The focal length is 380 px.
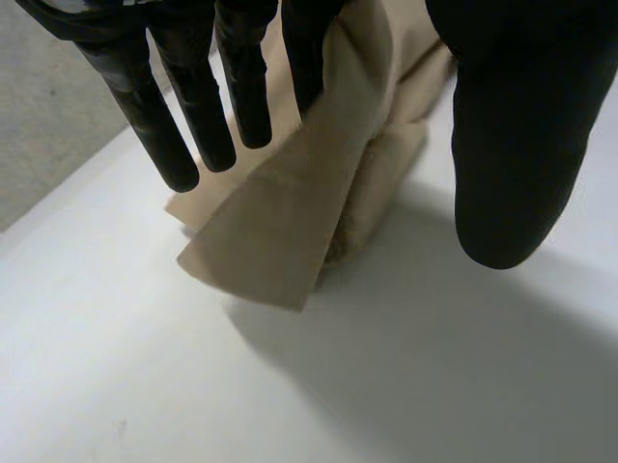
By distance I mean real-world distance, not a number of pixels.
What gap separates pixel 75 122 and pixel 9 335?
422 millimetres

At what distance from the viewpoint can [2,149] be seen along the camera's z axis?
0.549 m

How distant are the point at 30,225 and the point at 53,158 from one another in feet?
0.451

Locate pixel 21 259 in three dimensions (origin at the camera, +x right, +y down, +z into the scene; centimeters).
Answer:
(-30.7, 2.7, 40.1)

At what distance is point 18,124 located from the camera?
549 millimetres

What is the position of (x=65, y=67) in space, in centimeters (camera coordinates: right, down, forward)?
(-36.0, -24.7, 55.2)

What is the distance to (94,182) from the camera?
0.477 meters

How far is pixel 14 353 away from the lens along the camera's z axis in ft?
0.823

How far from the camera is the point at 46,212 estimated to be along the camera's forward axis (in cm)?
49.7

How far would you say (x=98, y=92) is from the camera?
0.583 meters

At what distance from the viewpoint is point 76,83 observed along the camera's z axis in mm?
566

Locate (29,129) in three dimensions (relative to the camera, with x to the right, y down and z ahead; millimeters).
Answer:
(-416, -156, 557)

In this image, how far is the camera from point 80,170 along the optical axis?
58.5 centimetres

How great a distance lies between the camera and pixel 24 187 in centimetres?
57.9
